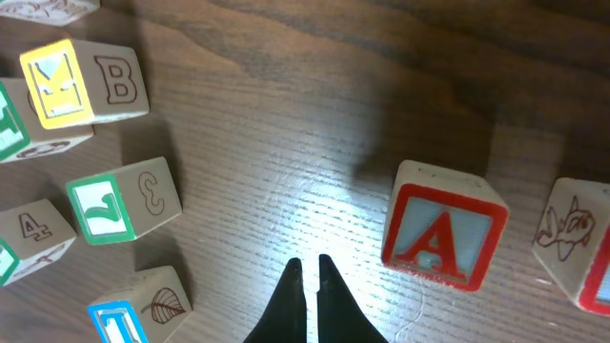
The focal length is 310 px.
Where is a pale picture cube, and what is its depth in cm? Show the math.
Pixel: (83, 74)
Endpoints: (74, 40), (94, 123)
Size in pixels = √((94 - 74)² + (123 - 40)²) = 85 px
True size ≈ 3.1 cm
Depth = focal length × true size / size in pixels = 310 × 3.1 / 85 = 11.3 cm
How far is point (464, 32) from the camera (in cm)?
10.1
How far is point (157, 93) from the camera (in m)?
0.14
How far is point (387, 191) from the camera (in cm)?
12.1
